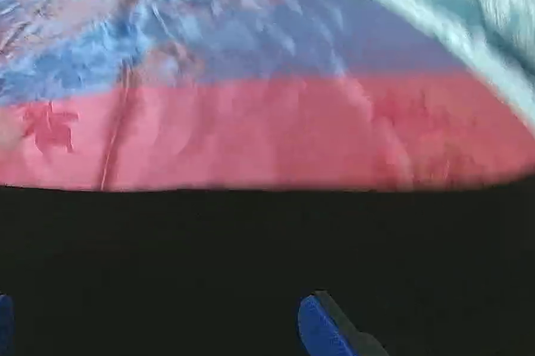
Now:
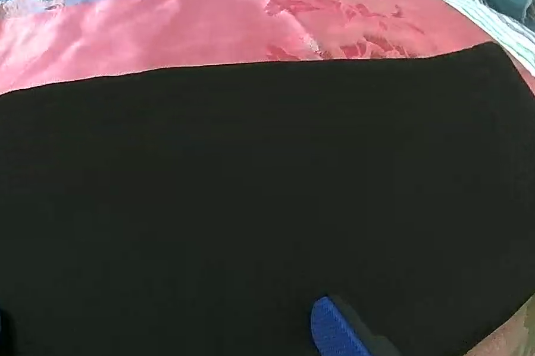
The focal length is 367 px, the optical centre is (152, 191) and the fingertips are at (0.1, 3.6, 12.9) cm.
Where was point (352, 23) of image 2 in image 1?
[435, 131]
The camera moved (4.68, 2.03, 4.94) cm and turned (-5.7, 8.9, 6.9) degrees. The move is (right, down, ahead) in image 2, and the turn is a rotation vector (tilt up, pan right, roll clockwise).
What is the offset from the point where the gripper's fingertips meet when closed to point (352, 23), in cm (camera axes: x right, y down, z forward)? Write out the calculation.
Same point in image 1: (435, 131)
Lens distortion: too large to triangulate
Depth by eye ~ 20.2 cm
Right of the camera ~ 13.5 cm
Down from the camera ~ -11.4 cm
Offset = (right, down, depth) - fingertips = (13.5, -11.4, 20.2) - (0.1, 3.6, 12.9) = (13.4, -15.0, 7.3) cm
Is that point where the fingertips would close? no
